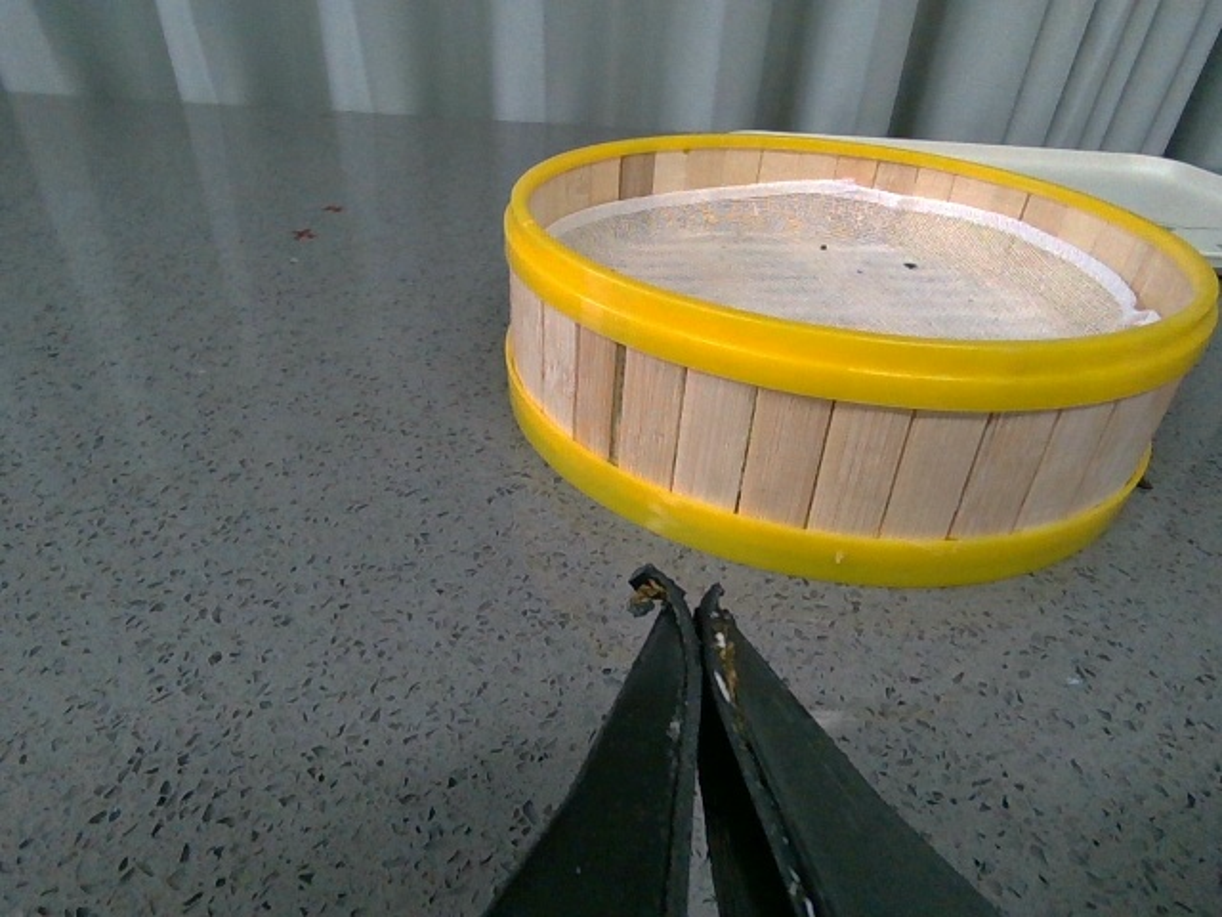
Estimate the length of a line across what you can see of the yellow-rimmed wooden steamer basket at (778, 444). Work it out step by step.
Actual span ≈ 17.9 cm
Opposite edges: (511, 314), (1165, 407)
Span in the image = √((1165 − 511)² + (407 − 314)²) = 661 px
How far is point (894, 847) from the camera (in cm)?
6.1
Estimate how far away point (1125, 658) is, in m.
0.180
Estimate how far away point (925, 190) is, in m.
0.333
